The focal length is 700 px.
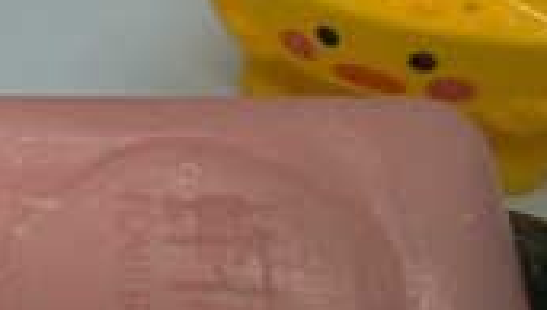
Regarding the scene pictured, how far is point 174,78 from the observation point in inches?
8.84

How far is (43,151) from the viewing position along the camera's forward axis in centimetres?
8.0

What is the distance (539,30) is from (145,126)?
0.141 meters

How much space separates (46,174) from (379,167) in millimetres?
40

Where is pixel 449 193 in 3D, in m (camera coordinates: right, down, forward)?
(0.020, 0.005, 0.089)

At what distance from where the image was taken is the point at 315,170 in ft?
0.281

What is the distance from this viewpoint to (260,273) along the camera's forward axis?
7.7 centimetres

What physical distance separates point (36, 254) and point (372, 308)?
0.122ft

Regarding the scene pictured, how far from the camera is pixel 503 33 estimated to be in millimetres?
196

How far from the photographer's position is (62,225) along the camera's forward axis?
0.075m

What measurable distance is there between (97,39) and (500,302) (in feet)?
0.603

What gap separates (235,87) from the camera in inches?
8.72

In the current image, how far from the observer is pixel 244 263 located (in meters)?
0.077

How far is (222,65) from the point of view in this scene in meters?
0.228

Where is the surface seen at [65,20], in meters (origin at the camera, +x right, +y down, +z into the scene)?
(-0.074, -0.048, 0.244)

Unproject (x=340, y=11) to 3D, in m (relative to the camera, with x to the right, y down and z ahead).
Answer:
(0.013, -0.030, 0.156)

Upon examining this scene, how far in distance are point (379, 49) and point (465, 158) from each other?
0.232 ft
